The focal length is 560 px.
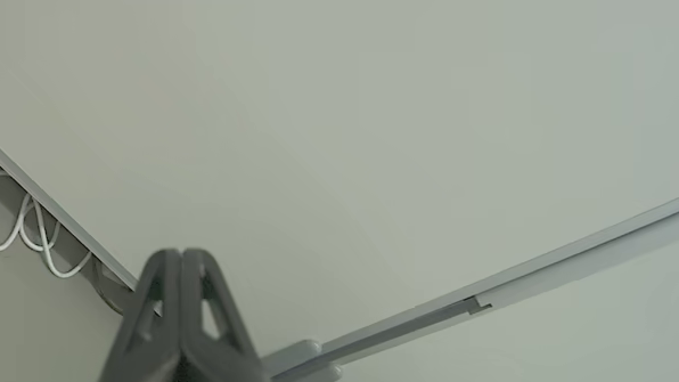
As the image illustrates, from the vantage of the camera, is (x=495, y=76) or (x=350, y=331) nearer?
(x=495, y=76)

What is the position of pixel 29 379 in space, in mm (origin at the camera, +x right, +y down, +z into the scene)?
(-380, 235, 615)

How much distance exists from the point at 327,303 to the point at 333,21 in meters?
0.439

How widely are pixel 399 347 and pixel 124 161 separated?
1.825 ft

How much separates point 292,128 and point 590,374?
708 millimetres

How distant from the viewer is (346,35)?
65.8 cm

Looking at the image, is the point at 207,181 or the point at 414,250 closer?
the point at 207,181

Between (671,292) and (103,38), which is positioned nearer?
(103,38)

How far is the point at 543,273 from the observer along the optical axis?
91.4cm

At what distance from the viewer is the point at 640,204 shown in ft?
2.824

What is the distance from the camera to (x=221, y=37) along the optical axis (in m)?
0.632

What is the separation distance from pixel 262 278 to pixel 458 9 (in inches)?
17.47

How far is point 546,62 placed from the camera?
0.718 m

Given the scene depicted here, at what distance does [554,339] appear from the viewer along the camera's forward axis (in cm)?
99.7

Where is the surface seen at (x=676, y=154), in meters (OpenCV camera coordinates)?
(0.413, -0.044, 0.820)

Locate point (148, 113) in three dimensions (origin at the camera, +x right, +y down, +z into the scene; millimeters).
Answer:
(-232, -98, 665)

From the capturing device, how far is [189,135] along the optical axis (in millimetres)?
690

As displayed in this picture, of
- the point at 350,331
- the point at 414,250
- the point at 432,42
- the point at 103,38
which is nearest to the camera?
the point at 103,38

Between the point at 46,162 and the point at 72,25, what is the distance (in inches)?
7.56

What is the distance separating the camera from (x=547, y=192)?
2.710ft

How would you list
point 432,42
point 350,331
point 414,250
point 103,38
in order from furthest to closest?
point 350,331 → point 414,250 → point 432,42 → point 103,38

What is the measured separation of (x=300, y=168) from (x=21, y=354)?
1.422 ft

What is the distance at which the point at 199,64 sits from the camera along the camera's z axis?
643 mm
